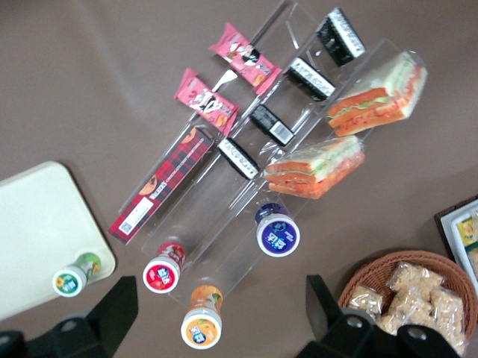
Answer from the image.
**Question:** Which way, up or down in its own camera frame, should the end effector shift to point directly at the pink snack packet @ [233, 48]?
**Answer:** Up

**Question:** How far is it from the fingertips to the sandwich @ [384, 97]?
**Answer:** 287 millimetres

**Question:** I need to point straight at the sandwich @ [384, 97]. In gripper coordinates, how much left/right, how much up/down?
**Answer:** Right 172 millimetres; up 125 millimetres

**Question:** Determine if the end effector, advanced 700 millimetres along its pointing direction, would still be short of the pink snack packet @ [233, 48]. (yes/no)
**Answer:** No

